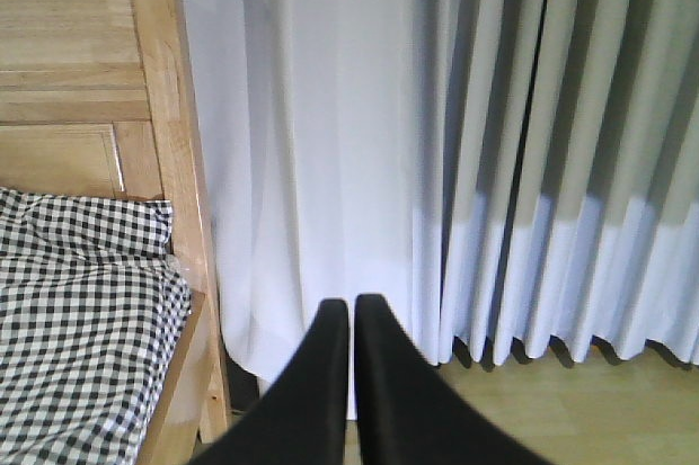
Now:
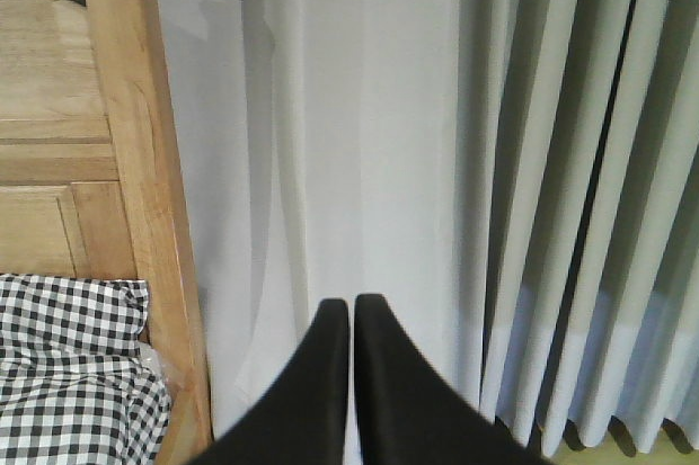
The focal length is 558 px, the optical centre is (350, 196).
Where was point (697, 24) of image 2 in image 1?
out of view
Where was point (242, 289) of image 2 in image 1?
[245, 215]
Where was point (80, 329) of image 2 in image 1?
[121, 236]
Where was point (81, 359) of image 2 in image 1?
[123, 257]
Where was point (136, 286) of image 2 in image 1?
[163, 205]
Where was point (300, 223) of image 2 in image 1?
[291, 156]
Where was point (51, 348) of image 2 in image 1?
[99, 249]
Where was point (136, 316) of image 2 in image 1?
[164, 229]
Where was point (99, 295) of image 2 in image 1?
[135, 211]
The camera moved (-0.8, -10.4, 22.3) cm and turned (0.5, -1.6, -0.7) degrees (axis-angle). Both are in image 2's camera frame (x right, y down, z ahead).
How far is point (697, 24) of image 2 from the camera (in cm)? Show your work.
In image 1: out of view, so can't triangulate
Estimated depth ~ 85.0 cm
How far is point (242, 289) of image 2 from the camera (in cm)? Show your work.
In image 1: (245, 215)
Lens distortion: small
Corrected for the turn = (245, 215) rotated by (-0.5, 1.6, 0.7) degrees = (261, 219)
Disparity in y = 219 - 289 = -70 px
Pixels from centre = 219 - 196 = 23 px
Depth = (focal length * move down - pixels from centre * move ahead) / disparity = (558 * (-10.4) - 23 * 22.3) / (-70) = (-5803.2 - 512.9) / (-70) = -6316.1 / (-70) = 90.2 cm
